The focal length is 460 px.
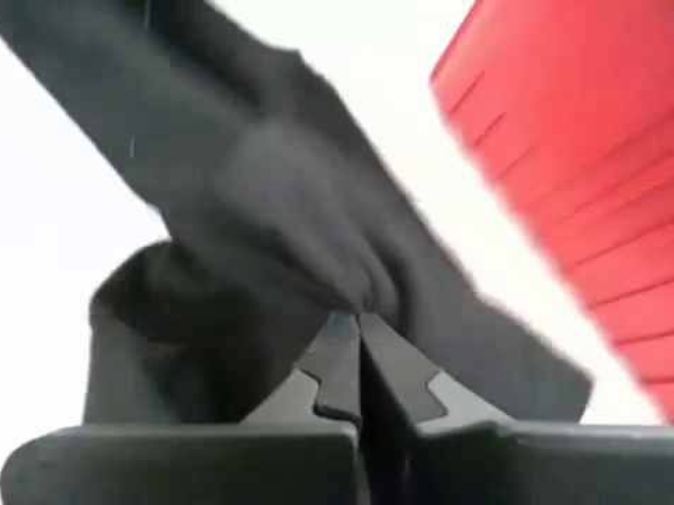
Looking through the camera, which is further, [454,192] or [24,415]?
[454,192]

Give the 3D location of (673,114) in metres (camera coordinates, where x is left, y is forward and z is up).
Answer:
(-0.166, 0.235, 0.068)

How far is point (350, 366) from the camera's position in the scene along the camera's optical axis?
0.076 m

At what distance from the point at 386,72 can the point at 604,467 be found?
0.410 metres

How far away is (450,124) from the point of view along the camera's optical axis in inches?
14.07

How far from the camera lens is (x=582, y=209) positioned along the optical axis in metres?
0.301

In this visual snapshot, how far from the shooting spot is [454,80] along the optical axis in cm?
33.2

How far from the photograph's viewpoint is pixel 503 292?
34.8 centimetres

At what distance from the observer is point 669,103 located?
0.234m

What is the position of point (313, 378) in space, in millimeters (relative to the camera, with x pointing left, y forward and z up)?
(4, 71, -20)

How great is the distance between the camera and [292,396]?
0.213 feet

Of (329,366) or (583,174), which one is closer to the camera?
(329,366)

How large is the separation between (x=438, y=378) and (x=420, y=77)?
1.285ft

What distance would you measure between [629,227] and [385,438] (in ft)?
0.897

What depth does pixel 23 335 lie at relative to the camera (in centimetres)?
22.5

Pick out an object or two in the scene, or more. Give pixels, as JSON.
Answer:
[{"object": "black cloth", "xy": [341, 286]}]

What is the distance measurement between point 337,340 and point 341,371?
13 mm
